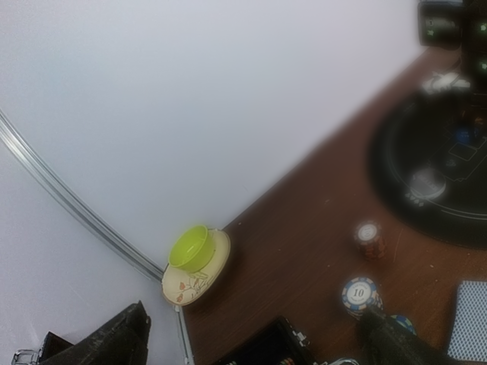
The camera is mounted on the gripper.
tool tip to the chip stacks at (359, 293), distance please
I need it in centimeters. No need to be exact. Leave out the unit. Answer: 20
